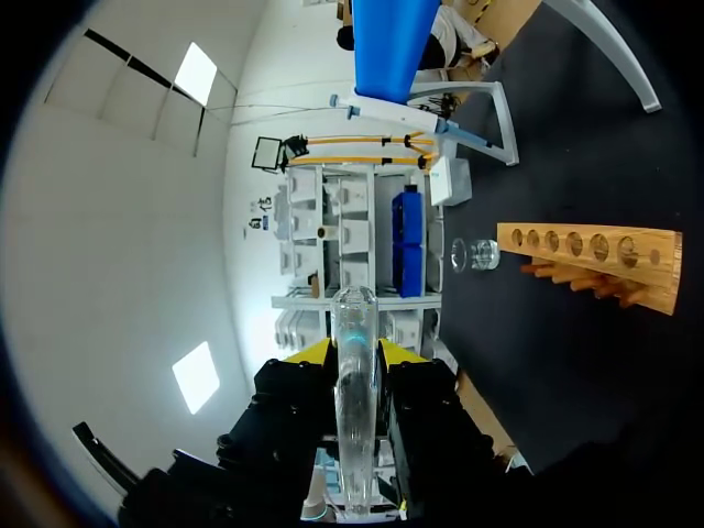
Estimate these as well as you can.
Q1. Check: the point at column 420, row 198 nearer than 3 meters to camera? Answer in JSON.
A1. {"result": true}

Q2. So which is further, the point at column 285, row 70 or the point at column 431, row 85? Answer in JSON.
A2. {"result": "point at column 285, row 70"}

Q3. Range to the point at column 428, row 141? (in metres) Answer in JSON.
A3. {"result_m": 1.80}

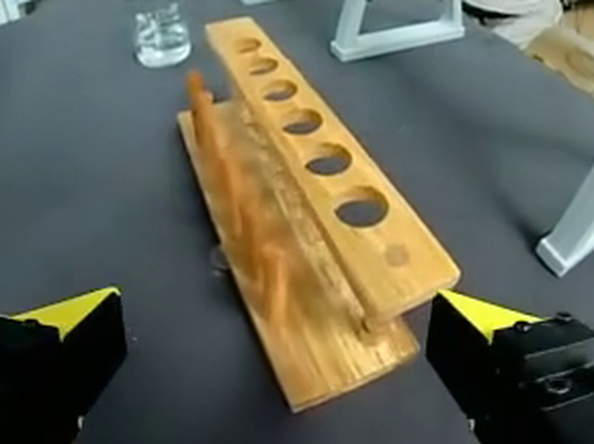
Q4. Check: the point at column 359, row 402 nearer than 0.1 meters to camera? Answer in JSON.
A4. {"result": false}

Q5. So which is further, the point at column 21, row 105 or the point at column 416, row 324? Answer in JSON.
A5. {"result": "point at column 21, row 105"}

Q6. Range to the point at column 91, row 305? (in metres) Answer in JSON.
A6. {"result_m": 0.09}

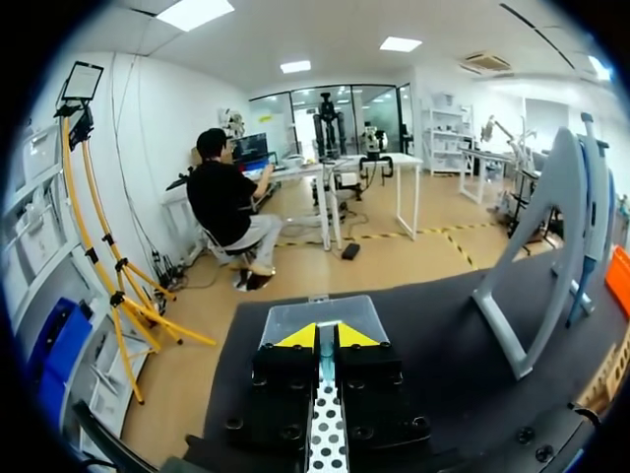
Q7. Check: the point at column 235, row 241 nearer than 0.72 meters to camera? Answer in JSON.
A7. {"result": false}

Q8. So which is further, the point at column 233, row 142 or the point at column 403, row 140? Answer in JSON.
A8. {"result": "point at column 403, row 140"}

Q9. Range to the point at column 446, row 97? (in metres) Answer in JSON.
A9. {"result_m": 3.02}

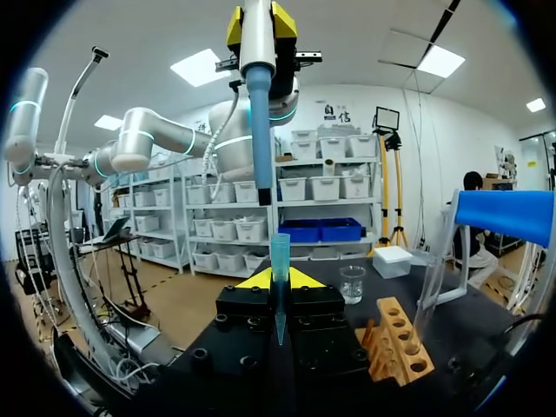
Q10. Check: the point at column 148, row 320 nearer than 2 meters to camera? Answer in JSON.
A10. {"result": true}

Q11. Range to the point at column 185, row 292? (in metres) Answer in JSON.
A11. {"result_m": 1.71}

